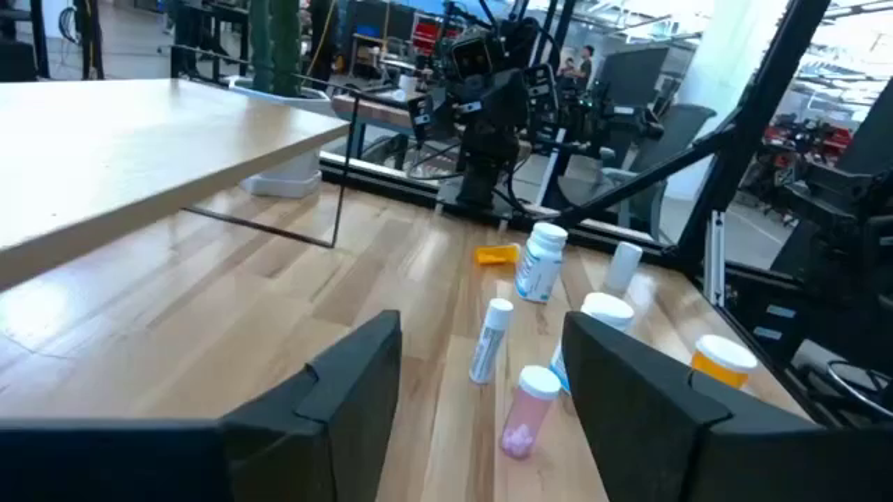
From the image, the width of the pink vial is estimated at 2.2 centimeters.
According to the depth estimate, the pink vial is 29.2 centimeters from the camera.
